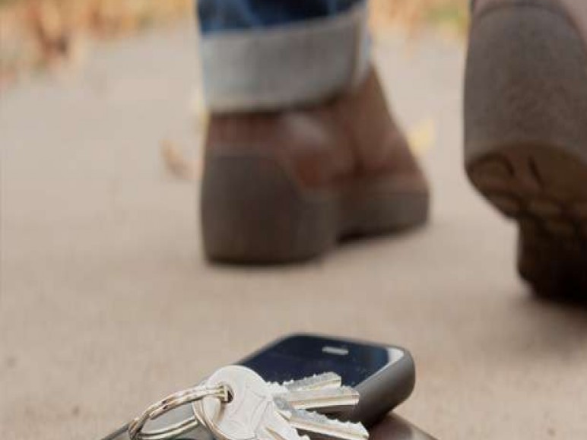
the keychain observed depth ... 54.6cm
